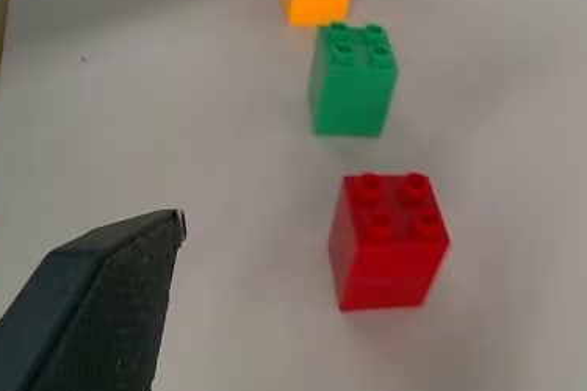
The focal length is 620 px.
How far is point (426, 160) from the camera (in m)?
0.278
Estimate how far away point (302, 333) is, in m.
0.206
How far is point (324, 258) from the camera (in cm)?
23.0
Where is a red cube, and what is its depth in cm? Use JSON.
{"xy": [387, 232], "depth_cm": 19.3}
